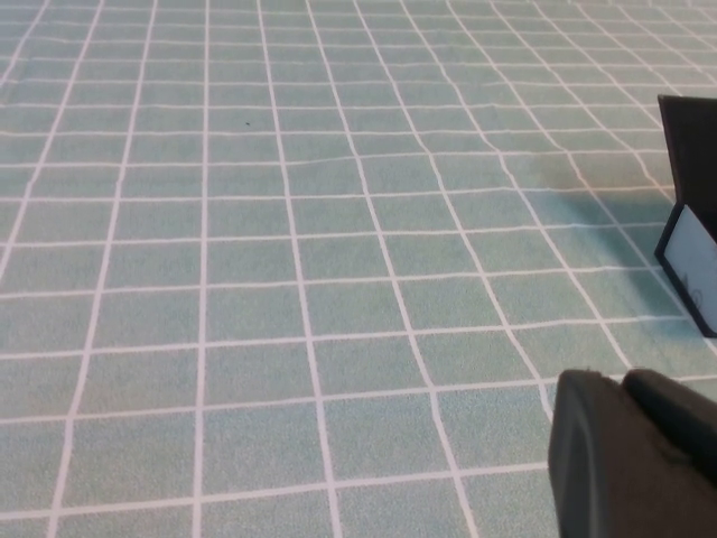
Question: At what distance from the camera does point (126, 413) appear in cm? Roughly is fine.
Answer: 27 centimeters

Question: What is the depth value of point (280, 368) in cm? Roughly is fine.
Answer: 29 centimeters

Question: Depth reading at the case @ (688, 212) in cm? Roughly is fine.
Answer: 35 centimeters

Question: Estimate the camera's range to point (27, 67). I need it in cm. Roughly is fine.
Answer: 50 centimeters

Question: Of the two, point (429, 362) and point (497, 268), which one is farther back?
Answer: point (497, 268)

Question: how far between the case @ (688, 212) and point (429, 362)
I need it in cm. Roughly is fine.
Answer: 16 centimeters

